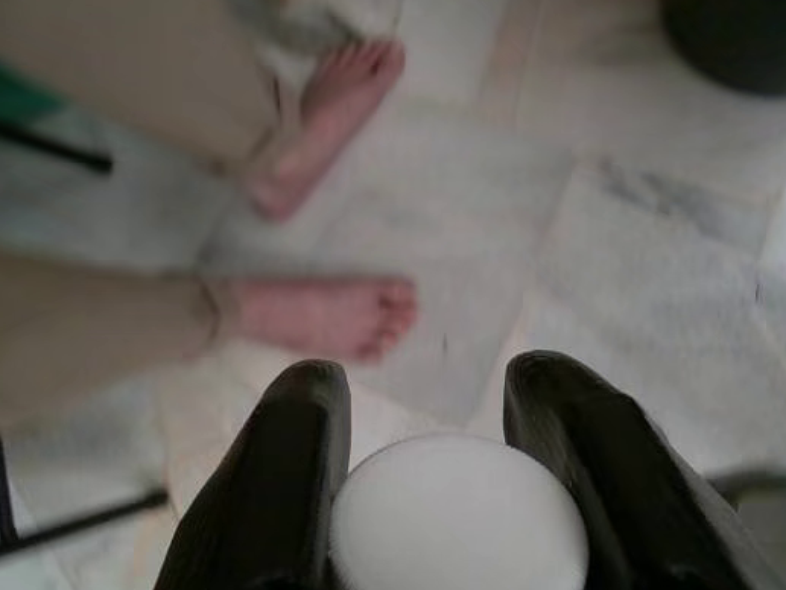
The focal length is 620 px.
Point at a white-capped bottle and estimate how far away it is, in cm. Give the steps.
Position in the image: (458, 560)
Endpoints: (332, 565), (587, 565)
Span in pixels = 587 - 332 = 255 px
Physical span ≈ 2.6 cm
Distance from the camera = focal length * physical span / span in pixels = 620 * 2.6 / 255 = 6.3 cm
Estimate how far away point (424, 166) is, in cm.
68.4
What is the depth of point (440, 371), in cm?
65.5
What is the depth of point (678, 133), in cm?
63.7
